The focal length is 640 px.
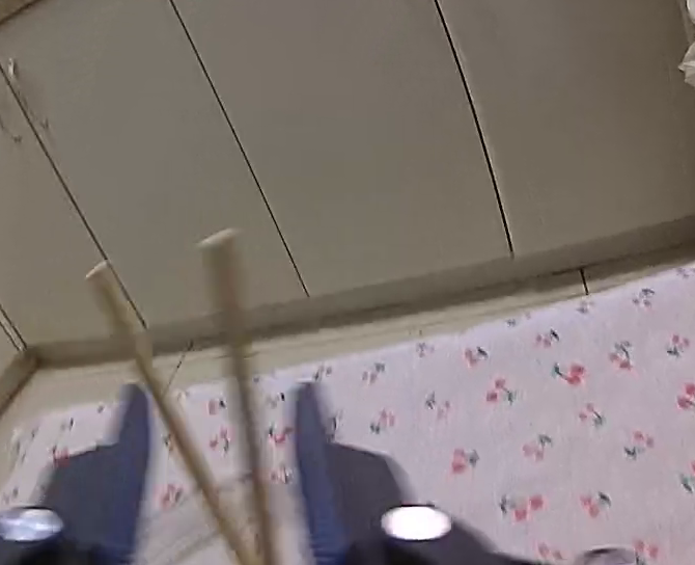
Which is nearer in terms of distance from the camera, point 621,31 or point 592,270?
point 621,31

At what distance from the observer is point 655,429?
10.16 inches

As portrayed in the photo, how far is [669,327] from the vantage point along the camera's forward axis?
11.83 inches

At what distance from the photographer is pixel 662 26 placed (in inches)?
29.54

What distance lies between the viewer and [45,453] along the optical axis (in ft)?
1.279

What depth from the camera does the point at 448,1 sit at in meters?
0.815

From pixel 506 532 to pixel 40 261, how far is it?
3.976 feet

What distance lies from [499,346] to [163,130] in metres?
0.822

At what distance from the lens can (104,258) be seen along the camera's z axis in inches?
46.80

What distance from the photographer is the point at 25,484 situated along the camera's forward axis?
0.366 m

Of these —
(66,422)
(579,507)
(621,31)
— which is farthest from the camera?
(621,31)

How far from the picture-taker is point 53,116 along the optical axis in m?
1.020

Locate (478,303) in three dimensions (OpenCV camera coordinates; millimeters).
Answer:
(230, 38, 1097)

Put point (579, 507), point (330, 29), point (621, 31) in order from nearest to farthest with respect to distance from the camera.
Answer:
point (579, 507), point (621, 31), point (330, 29)

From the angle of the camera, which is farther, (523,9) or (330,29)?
(330,29)

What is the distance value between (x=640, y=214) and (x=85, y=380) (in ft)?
3.786

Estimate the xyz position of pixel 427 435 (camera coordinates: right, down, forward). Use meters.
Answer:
(0.042, 0.076, 0.312)

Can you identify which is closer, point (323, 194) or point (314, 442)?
point (314, 442)

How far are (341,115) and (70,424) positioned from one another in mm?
672

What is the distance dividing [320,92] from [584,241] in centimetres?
48.6

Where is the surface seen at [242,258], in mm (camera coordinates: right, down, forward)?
(-189, -44, 1138)

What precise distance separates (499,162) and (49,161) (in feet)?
2.609

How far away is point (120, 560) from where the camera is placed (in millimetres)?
78
